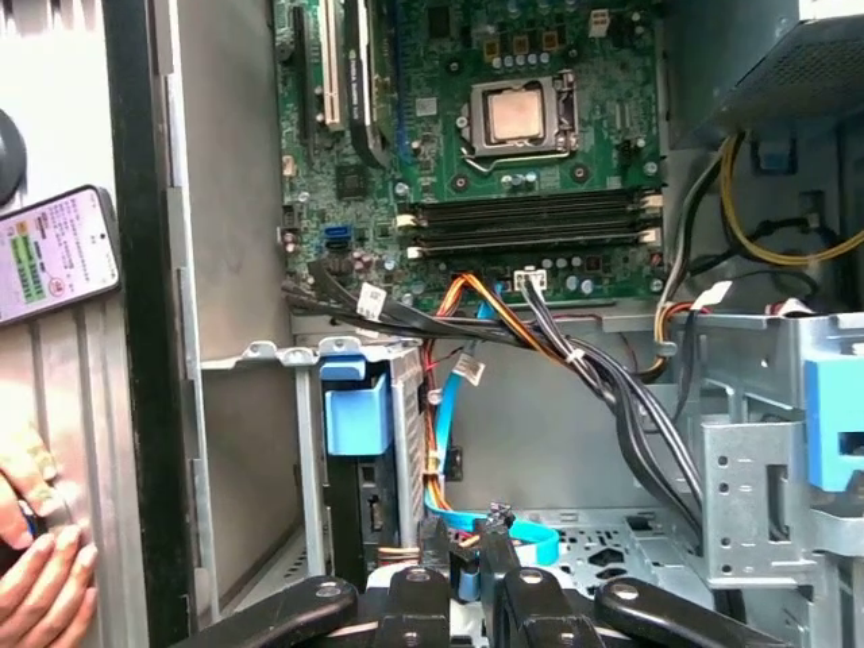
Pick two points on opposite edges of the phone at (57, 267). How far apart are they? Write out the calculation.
Actual size ~ 7.8 cm
Endpoints: (36, 203), (69, 303)
Apparent size = sqrt((69 - 36)**2 + (303 - 203)**2) = 105 px
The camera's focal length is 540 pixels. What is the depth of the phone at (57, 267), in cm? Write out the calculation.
Depth = focal length * actual size / apparent size = 540 * 7.8 / 105 = 40.1 cm
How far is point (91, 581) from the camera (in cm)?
40.8
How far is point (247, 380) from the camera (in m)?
0.304
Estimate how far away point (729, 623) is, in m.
0.096
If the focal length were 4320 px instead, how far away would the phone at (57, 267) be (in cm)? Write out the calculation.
Depth = focal length * actual size / apparent size = 4320 * 7.8 / 105 = 320.9 cm
